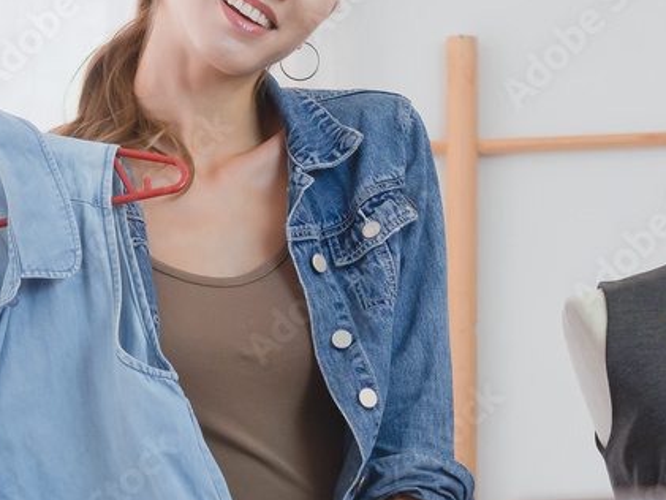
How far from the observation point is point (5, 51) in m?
3.02

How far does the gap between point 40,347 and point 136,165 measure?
8.4 inches

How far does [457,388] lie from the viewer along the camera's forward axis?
271cm

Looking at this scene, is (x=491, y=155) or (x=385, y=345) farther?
(x=491, y=155)

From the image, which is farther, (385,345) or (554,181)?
(554,181)

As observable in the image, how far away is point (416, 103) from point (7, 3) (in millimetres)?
900

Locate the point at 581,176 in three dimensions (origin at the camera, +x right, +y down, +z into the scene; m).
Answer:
(0.51, -0.15, 2.81)

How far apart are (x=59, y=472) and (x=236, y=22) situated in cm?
44

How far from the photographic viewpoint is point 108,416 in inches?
47.2

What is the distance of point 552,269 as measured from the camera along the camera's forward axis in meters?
2.82

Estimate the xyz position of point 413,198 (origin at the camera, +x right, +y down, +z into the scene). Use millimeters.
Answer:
(83, -52, 1400)

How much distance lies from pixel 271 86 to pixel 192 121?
0.10m

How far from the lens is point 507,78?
2868mm

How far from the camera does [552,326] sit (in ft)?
9.21

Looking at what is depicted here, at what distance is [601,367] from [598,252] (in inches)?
58.7

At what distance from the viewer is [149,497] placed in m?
1.17

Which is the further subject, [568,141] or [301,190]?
[568,141]

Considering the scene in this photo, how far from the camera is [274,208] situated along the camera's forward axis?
4.51 feet

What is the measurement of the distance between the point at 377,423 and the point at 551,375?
1.59 m

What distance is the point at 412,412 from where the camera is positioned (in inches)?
51.8

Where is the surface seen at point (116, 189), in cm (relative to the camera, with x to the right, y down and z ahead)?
(-20, -6, 131)
